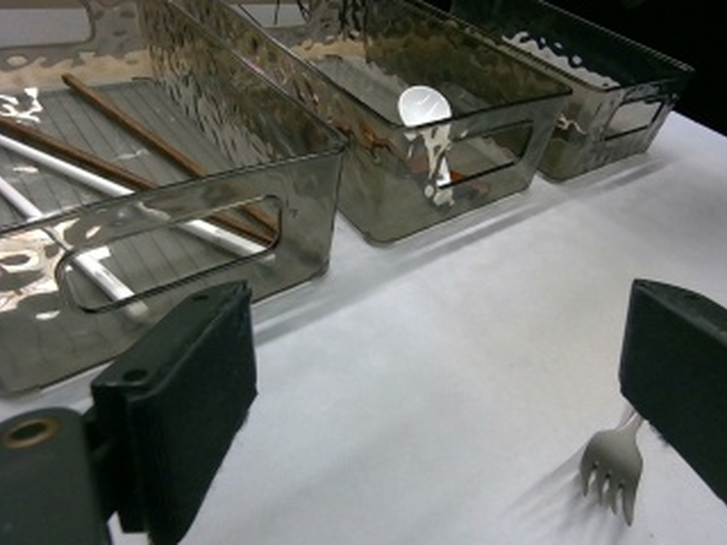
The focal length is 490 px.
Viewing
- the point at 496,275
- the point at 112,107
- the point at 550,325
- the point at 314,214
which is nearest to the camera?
the point at 314,214

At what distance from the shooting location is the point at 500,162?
0.337 m

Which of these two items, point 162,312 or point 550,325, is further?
point 550,325

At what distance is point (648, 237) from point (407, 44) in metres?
0.257

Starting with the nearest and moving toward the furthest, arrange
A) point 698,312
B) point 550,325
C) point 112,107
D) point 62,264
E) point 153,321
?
point 698,312
point 62,264
point 153,321
point 550,325
point 112,107

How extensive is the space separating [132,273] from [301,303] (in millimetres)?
82

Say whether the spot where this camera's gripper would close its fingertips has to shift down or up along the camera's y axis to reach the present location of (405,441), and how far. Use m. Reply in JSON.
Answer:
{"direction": "down", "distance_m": 0.062}

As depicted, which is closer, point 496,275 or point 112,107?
point 496,275

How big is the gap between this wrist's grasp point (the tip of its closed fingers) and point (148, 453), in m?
0.068

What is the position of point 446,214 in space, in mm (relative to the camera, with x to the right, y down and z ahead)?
(52, -36, 306)

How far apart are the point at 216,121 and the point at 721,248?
0.364m

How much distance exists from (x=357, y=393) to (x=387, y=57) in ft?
1.164

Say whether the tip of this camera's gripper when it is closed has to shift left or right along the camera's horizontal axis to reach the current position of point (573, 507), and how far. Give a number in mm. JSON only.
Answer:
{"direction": "right", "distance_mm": 64}

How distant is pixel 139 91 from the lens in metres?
0.384

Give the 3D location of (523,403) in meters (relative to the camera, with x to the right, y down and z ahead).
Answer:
(0.073, 0.060, 0.220)

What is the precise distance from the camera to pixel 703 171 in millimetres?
428

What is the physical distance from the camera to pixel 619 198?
36.9cm

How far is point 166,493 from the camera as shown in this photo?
66 mm

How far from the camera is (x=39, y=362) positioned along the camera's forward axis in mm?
189

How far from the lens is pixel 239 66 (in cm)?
27.2

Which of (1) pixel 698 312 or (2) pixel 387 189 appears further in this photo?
(2) pixel 387 189

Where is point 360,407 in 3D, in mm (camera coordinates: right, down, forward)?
(-1, 57, 209)

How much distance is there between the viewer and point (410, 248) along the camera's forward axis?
11.43 inches

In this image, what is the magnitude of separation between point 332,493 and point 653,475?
0.136 meters

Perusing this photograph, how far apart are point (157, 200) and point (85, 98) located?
246 mm

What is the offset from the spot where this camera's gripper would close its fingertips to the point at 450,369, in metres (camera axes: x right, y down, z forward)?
(0.023, 0.038, 0.117)

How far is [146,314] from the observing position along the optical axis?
8.05 inches
